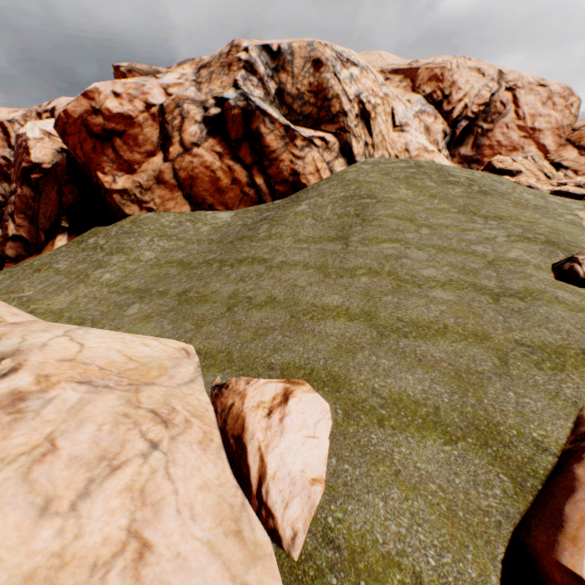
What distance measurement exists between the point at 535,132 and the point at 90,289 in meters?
59.4

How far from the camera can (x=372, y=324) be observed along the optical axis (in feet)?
30.2

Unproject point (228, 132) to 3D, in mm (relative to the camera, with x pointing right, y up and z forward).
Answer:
(-5418, 13488, 24594)

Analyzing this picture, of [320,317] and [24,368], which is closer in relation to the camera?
[24,368]

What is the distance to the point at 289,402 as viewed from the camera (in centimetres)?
671

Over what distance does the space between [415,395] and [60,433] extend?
7280 mm

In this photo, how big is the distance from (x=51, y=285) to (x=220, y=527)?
1952cm

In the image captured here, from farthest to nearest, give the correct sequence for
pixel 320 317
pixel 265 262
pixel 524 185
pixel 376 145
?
pixel 376 145
pixel 524 185
pixel 265 262
pixel 320 317

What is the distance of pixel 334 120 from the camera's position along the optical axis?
1056 inches

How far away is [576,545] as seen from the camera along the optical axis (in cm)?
368

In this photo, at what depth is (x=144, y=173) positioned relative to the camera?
25.1 metres

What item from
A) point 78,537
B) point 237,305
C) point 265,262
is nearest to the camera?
point 78,537

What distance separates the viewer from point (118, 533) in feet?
14.0

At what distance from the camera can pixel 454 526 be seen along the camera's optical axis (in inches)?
181

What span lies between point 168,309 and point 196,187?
52.2 feet

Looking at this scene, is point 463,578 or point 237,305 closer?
point 463,578

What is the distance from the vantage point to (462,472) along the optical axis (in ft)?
17.4

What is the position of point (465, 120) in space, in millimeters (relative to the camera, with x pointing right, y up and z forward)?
(24317, 24188, 41062)

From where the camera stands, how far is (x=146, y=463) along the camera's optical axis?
540cm

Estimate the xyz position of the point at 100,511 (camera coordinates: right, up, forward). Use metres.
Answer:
(-2.95, -3.35, 4.48)

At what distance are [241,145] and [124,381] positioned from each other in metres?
23.0

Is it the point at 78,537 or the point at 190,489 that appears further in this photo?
the point at 190,489

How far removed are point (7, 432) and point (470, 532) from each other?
8.02 m
